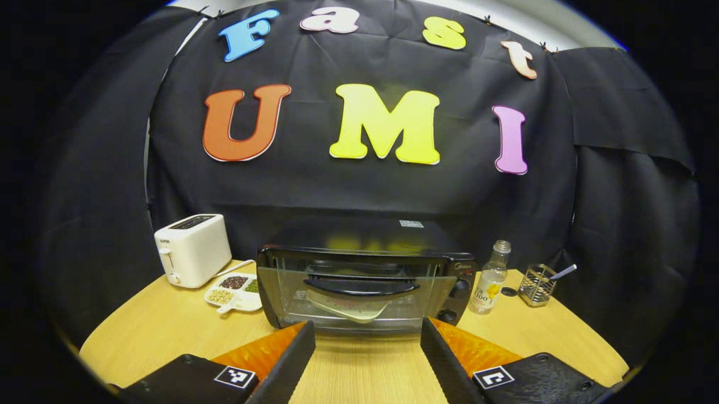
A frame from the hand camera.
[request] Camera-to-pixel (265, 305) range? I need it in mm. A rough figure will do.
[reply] roughly 308 millimeters
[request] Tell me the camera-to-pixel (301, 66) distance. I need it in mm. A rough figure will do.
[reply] roughly 617 millimeters
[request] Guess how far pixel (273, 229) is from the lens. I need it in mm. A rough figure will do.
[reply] roughly 650 millimeters
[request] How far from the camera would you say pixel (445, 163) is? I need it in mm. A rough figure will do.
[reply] roughly 661 millimeters
